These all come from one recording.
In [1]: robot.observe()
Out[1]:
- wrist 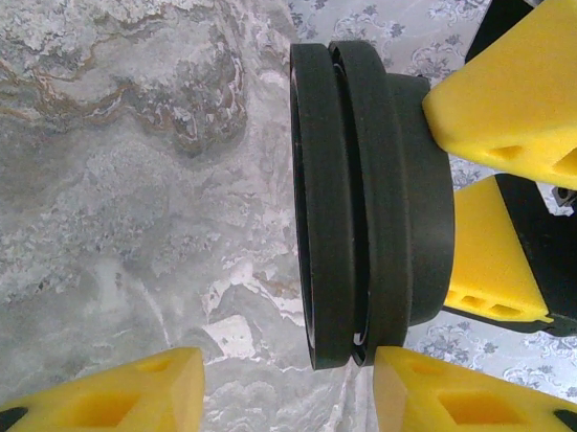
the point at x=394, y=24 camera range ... 40.8 centimeters
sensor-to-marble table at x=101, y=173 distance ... 14.2 centimeters
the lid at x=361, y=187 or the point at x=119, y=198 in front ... the lid at x=361, y=187
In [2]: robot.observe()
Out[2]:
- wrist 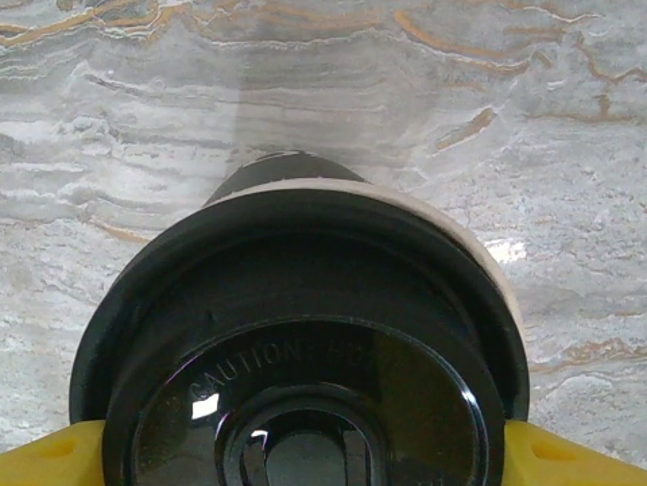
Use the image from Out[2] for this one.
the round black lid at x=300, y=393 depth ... 8.1 centimeters
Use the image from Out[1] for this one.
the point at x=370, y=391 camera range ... 31.7 centimeters
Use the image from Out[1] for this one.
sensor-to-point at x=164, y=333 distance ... 15.1 centimeters
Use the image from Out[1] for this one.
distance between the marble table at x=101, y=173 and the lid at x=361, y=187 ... 10.0 centimeters
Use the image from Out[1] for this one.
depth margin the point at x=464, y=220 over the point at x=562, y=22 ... 7.7 centimeters
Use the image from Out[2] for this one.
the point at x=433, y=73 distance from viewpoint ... 19.6 centimeters
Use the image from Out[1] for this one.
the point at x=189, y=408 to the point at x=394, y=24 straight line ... 41.8 centimeters
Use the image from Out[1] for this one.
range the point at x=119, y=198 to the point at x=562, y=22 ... 13.6 centimeters
